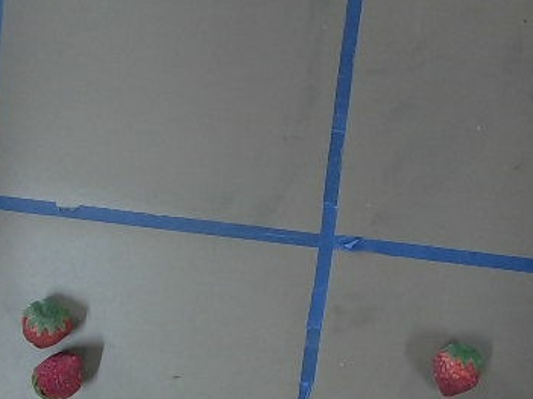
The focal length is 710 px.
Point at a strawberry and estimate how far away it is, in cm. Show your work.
Pixel: (46, 322)
Edge pixels: (28, 306), (62, 339)
Span in pixels = √((62 − 28)² + (339 − 306)²) = 47 px
Actual span ≈ 3.1 cm
Distance = focal length × actual span ÷ span in pixels = 710 × 3.1 ÷ 47 = 46.8 cm
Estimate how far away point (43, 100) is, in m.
0.48
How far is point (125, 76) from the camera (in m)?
0.48
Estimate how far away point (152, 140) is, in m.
0.48
